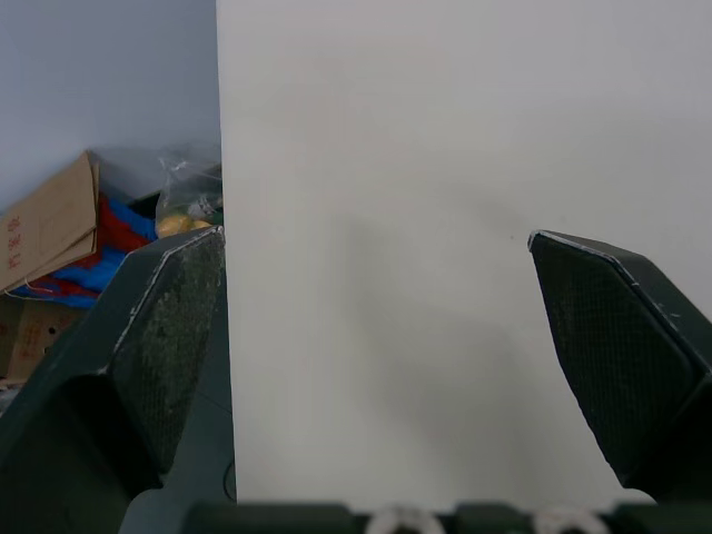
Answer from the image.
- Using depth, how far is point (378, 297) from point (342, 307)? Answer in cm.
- Approximately 1.4 cm
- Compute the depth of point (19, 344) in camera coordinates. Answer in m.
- Approximately 0.838 m
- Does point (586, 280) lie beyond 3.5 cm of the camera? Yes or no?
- Yes
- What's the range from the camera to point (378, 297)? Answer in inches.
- Approximately 5.7 in
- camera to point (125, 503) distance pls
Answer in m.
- Approximately 0.064 m
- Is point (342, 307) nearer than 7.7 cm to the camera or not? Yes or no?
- No
